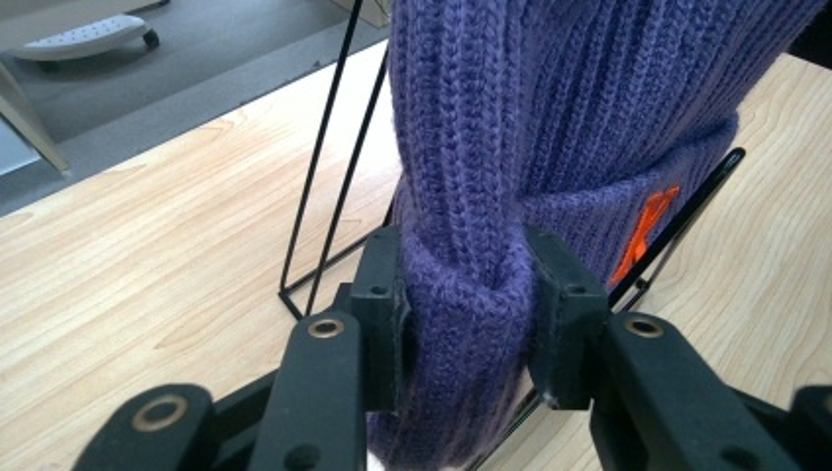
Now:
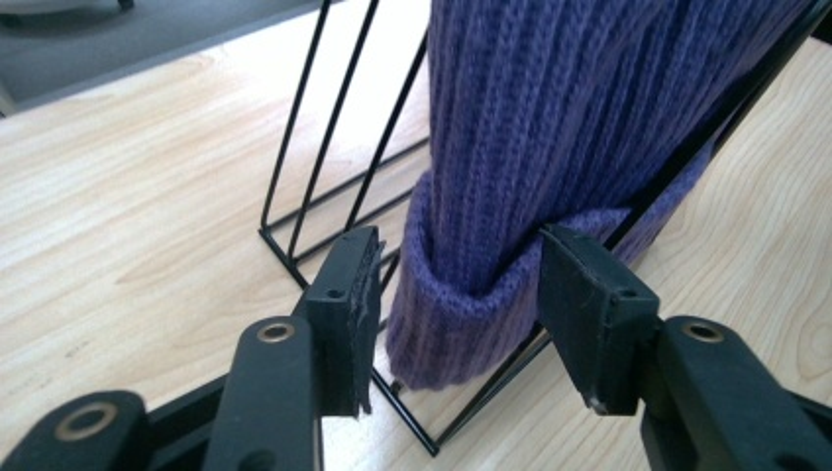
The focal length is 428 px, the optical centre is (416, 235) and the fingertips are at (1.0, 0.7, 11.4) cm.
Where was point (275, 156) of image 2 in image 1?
[294, 215]
